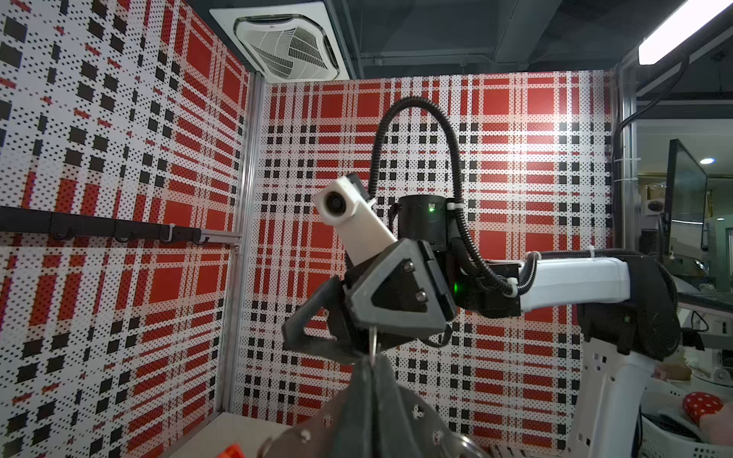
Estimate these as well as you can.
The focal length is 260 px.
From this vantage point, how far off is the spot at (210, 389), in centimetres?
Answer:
72.3cm
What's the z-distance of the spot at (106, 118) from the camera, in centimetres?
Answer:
44.4cm
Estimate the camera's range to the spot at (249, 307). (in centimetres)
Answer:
77.9cm
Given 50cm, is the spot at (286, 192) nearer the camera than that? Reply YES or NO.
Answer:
NO
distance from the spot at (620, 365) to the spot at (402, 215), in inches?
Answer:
13.4in
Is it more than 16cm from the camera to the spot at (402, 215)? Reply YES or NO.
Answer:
YES
